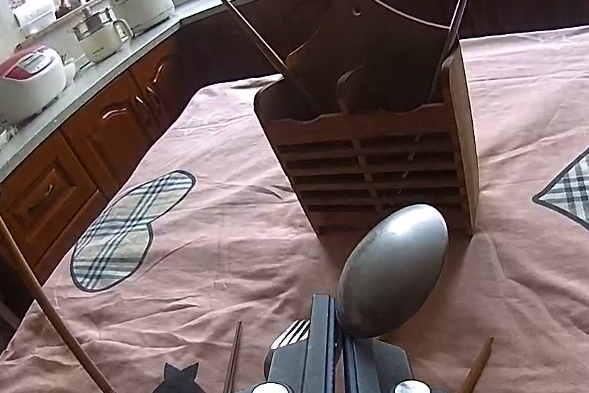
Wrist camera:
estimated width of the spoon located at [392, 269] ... 0.8 in
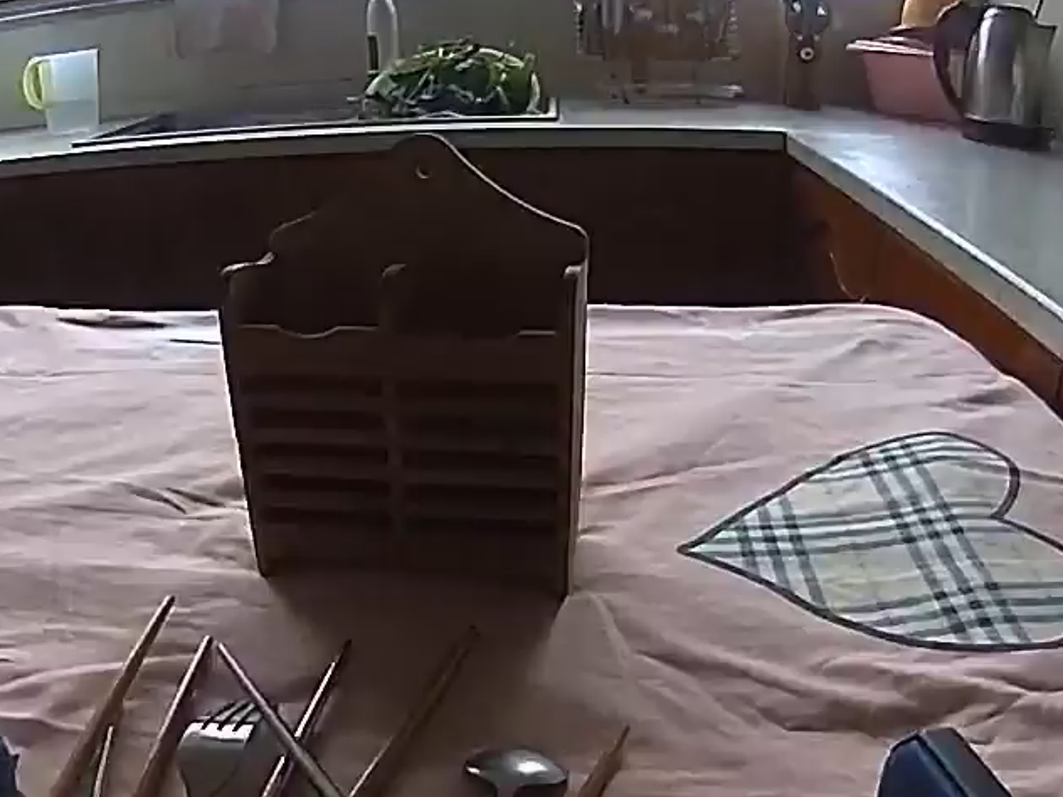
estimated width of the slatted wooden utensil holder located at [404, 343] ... 5.9 in
